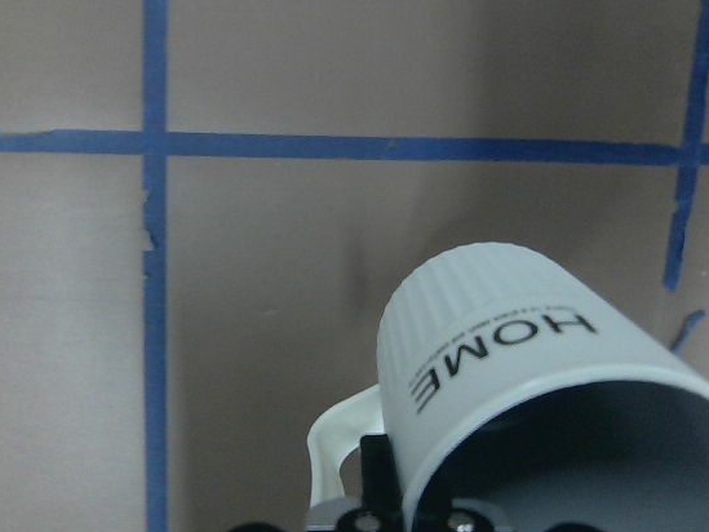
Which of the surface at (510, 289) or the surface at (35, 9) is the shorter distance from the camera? The surface at (510, 289).
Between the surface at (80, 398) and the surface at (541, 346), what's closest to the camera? The surface at (541, 346).
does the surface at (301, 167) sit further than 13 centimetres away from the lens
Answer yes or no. Yes.
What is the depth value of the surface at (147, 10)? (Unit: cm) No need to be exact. 24 centimetres.
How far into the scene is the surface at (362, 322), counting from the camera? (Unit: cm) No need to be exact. 28 centimetres.
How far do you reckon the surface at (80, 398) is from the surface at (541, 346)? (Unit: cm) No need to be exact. 22 centimetres.
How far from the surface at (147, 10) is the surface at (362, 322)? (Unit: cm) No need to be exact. 16 centimetres.
